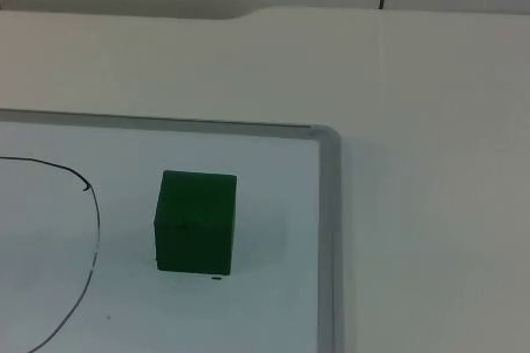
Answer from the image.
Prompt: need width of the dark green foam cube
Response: roughly 5.0 centimetres

